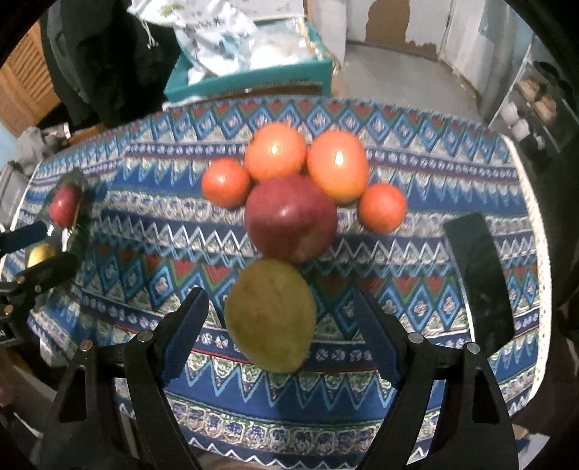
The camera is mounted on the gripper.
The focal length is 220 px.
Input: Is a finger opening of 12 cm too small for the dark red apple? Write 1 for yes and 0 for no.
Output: 0
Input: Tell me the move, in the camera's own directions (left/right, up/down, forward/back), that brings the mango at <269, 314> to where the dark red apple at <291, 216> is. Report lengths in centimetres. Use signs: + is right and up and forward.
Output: (1.4, 6.0, 2.0)
